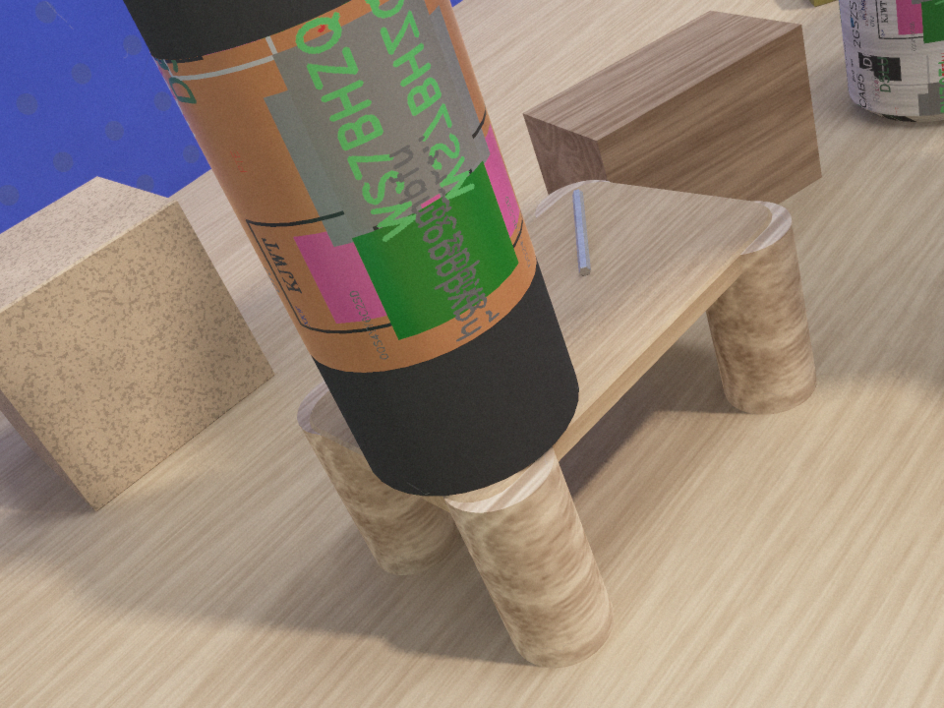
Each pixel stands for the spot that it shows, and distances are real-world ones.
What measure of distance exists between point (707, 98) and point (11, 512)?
0.333 meters

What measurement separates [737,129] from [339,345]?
232 mm

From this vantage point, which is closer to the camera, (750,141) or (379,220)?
(379,220)

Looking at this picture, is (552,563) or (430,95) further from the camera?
(552,563)

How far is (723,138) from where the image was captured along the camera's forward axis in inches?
14.95

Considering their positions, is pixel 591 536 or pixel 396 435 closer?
pixel 396 435

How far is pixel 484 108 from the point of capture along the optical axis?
0.207 metres

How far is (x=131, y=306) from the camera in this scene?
37.9 centimetres

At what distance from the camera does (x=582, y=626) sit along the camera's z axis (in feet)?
0.836

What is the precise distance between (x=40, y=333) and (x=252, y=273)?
17.3 cm

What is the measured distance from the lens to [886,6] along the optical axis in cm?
39.5

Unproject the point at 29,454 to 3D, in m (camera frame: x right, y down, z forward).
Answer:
(-0.204, 0.046, 0.445)

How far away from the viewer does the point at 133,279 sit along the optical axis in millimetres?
376

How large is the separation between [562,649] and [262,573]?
12.1 centimetres

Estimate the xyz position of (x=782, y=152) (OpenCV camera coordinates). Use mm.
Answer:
(128, -83, 397)

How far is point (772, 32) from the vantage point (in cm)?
37.8

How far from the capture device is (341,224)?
7.52 inches
